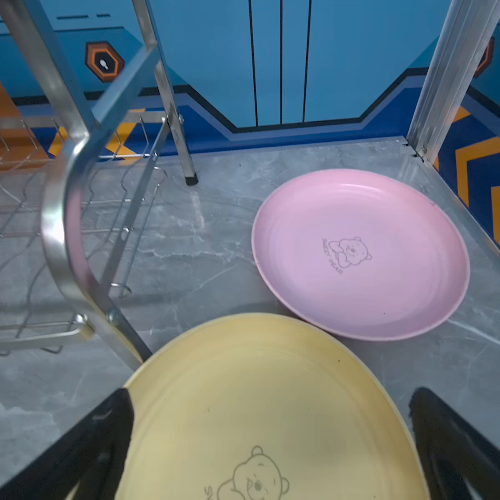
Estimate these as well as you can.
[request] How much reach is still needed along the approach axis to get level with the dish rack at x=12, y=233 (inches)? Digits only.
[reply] 9.1
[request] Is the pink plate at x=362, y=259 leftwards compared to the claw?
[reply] No.
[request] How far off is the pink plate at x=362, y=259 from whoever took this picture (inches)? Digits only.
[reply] 11.1
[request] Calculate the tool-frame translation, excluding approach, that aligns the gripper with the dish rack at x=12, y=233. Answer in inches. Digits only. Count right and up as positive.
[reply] [-11.5, -1.9]
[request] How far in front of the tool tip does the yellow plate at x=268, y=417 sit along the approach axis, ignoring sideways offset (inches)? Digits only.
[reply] 2.4
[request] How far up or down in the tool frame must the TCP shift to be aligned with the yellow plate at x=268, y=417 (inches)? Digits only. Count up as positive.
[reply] -4.0
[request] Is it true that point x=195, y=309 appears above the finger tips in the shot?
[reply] Yes.
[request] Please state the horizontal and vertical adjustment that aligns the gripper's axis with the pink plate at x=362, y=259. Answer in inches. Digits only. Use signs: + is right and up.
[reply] [3.7, -2.1]
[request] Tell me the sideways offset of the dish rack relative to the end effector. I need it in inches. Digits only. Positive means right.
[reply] -11.5
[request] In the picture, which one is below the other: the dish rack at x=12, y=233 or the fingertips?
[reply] The fingertips.
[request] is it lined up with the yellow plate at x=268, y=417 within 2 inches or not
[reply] No.
